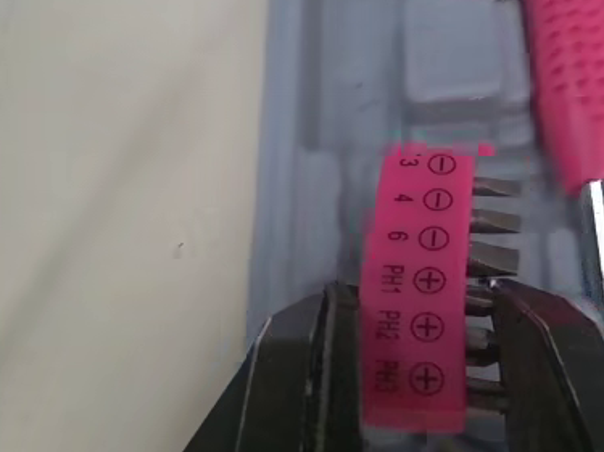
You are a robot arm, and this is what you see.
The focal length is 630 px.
depth from camera for the spot at column 508, row 129
Give it in mm. A rough figure will do. Approx. 133 mm.
Is the distance from the camera to the spot at column 250, row 111 smaller than the distance from the camera to the spot at column 574, row 406? Reply YES or NO. NO.
In this picture, how far from the camera is the spot at column 297, row 102? Give it in mm. A rough figure will do. Approx. 144 mm.
Hey, which is nearer the camera, the spot at column 97, row 409 or the spot at column 39, row 124? The spot at column 97, row 409.
Can you estimate how far the spot at column 50, row 414 is from the spot at column 250, row 111? Give it in mm. A rough figure will do. Approx. 81 mm.
From this vantage point, how far off is the spot at column 50, row 414? Give it in mm. A rough figure will do. Approx. 141 mm.
What's the length of the vector from the spot at column 39, row 124 to the spot at column 97, row 409? Give it in mm. A rough figure will do. Approx. 75 mm.
